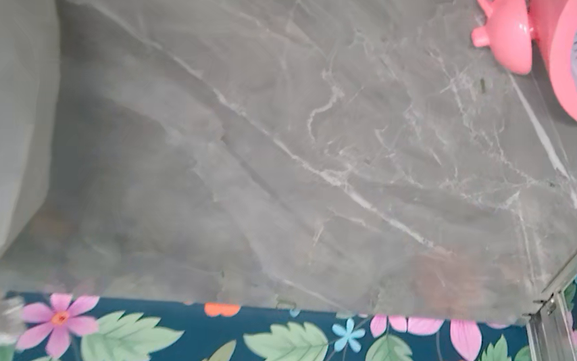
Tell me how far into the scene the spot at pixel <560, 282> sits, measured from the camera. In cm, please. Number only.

37.7

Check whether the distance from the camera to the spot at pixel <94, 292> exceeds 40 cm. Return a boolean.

True

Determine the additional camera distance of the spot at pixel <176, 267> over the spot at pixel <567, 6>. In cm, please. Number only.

26.5

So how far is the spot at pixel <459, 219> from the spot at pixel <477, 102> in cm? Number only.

11.0

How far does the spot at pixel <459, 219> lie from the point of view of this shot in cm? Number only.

32.6

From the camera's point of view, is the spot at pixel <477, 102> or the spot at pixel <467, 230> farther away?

spot at pixel <467, 230>

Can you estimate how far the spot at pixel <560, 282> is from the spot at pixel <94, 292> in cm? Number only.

42.8

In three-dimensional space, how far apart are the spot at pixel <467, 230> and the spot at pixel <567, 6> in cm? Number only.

20.8

